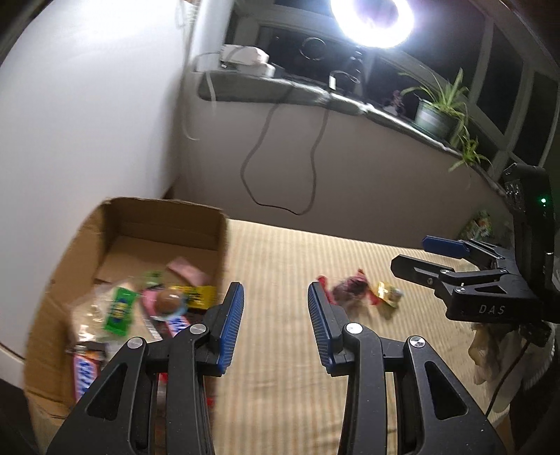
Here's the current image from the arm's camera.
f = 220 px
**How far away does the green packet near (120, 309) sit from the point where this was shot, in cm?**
Around 13.9 cm.

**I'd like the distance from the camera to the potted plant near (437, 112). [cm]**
Depth: 46.3 cm.

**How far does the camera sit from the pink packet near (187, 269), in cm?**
The pink packet near (187, 269) sits about 22.8 cm away.

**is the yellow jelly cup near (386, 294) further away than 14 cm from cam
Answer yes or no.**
Yes

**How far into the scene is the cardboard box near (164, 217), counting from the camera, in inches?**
Its depth is about 9.3 in.

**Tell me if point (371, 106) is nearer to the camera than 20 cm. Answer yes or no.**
No

